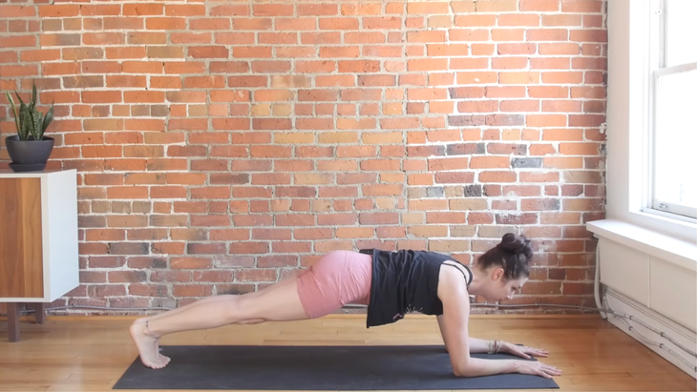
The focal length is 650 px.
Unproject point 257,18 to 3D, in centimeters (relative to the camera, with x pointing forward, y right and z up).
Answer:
(416, -58, 113)

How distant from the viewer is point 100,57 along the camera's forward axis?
4.20 metres

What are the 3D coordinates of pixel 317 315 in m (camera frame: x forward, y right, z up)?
(3.12, -0.15, -0.57)

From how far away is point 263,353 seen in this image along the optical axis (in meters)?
3.56

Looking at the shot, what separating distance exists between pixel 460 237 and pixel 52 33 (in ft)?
9.66

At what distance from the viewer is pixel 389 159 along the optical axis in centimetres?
423

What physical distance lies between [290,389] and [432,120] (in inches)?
78.5

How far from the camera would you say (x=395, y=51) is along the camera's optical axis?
4.18 metres

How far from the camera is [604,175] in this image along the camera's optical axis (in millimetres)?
4262

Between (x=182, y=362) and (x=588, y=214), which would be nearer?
(x=182, y=362)

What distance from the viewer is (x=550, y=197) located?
4.25 m

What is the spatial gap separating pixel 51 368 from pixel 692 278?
319 cm

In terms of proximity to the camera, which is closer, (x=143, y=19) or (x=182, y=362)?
(x=182, y=362)

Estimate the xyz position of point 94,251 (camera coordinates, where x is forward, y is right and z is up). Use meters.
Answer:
(4.28, -1.67, -0.36)

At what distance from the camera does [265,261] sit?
428cm

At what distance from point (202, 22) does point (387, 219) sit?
1.74 m

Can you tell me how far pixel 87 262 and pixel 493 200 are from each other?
8.82 feet

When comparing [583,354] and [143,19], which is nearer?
[583,354]

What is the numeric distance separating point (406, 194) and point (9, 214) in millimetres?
2380

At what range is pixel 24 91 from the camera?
421 centimetres

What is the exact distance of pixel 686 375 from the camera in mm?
3219
